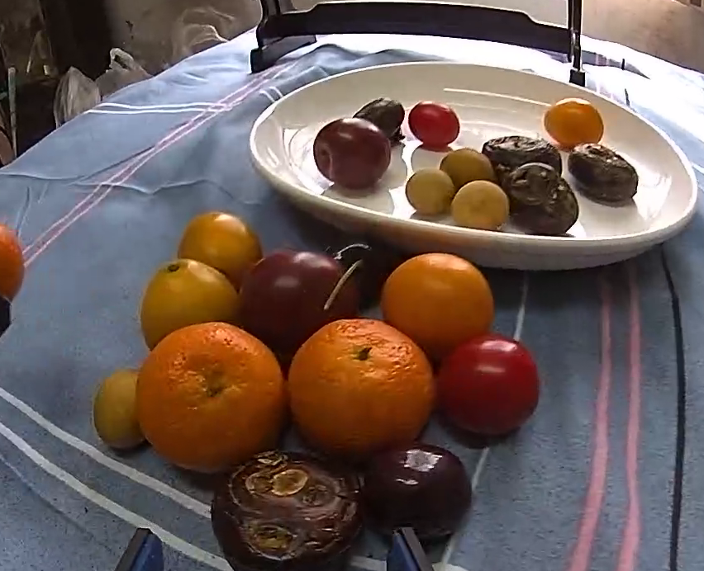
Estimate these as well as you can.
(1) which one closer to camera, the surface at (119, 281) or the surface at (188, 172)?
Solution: surface at (119, 281)
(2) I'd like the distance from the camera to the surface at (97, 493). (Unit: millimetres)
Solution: 143
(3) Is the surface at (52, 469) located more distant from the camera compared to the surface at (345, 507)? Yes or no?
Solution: Yes.
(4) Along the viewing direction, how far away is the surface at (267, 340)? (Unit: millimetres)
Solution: 162
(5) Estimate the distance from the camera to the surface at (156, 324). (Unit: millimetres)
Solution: 162
